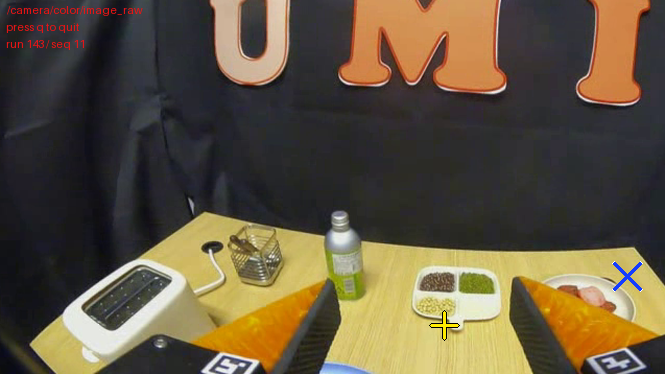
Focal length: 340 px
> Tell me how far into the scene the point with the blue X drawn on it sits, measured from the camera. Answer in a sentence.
The point with the blue X drawn on it sits 49.6 cm from the camera.
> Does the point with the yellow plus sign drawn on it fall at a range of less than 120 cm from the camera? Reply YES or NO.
YES
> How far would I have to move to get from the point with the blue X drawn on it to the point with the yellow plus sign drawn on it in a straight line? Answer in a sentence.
The segment joining the point with the blue X drawn on it and the point with the yellow plus sign drawn on it has a length of 41.9 cm.
